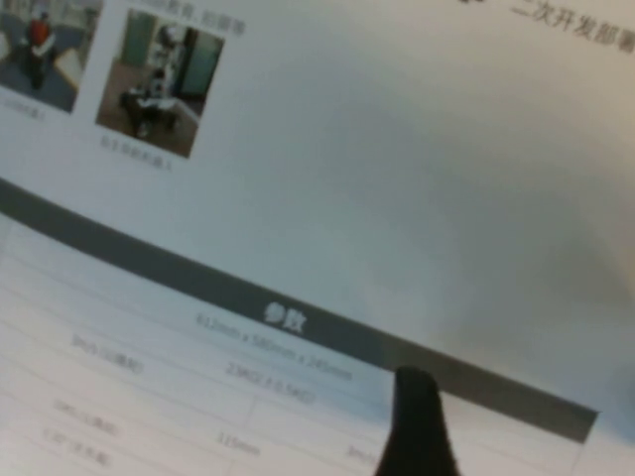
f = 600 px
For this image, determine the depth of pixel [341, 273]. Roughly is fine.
131 mm

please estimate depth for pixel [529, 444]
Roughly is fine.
128 mm

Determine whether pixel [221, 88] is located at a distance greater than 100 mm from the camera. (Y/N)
Y

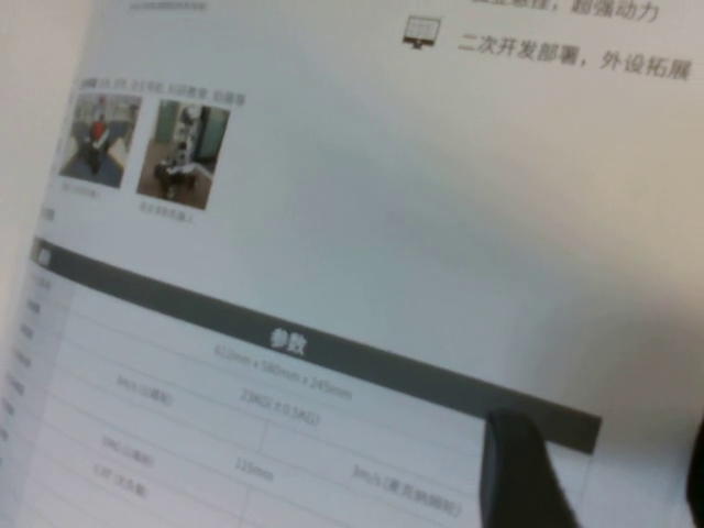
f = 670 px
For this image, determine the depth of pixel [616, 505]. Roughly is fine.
129 mm

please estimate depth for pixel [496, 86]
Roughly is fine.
146 mm

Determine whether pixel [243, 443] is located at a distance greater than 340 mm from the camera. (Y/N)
N

